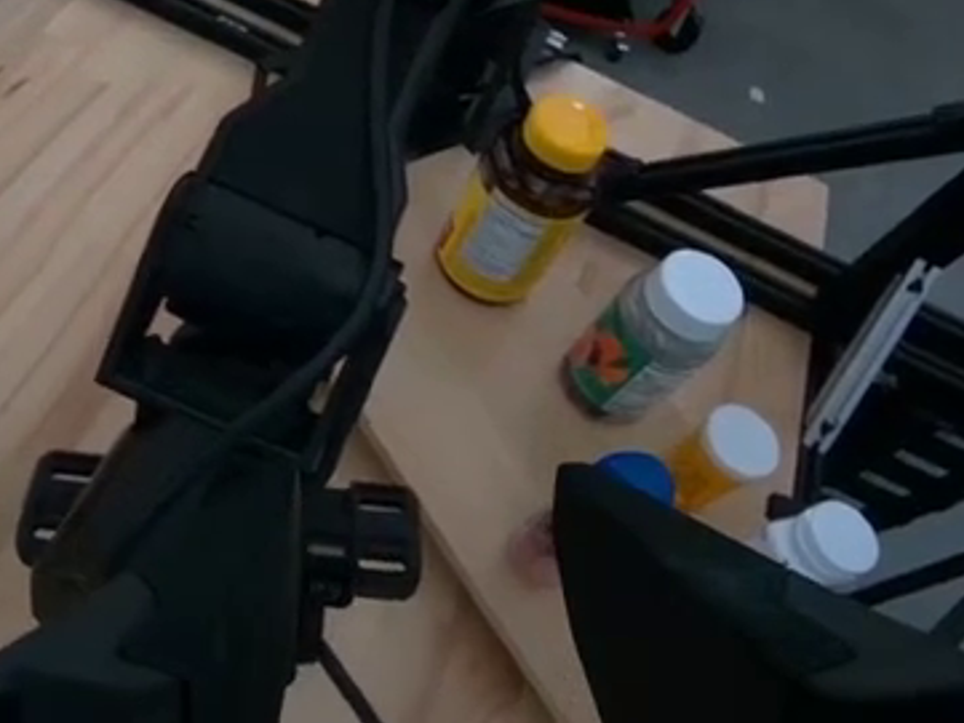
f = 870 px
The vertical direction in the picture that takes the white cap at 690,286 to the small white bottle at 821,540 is down.
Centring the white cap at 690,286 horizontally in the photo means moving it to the left.
